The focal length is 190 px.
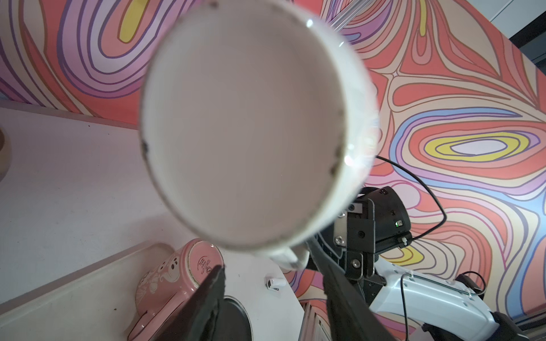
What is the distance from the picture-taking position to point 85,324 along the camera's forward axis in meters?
0.248

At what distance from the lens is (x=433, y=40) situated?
0.594 metres

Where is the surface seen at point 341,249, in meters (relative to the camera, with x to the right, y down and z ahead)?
(0.060, 0.068, 0.169)

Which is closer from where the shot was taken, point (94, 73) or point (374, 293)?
point (374, 293)

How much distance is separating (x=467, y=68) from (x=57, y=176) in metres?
1.006

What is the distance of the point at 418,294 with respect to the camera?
0.268 metres

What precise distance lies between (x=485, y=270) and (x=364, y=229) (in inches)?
27.93

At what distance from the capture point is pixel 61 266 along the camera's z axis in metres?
0.261

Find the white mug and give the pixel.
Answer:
(245, 126)

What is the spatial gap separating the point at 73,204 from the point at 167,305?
22.3 cm

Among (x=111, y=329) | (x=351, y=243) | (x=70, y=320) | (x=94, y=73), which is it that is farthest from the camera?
(x=94, y=73)

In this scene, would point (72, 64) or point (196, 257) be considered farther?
point (72, 64)

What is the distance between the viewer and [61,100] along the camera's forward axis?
0.387 m

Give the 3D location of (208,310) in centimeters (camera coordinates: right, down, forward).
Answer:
(-2.5, 5.0, 7.2)

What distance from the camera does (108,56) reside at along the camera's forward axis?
379 mm

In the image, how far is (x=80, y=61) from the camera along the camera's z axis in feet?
1.169

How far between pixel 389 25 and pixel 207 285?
84.7cm

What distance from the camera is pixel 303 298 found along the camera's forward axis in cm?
73.3
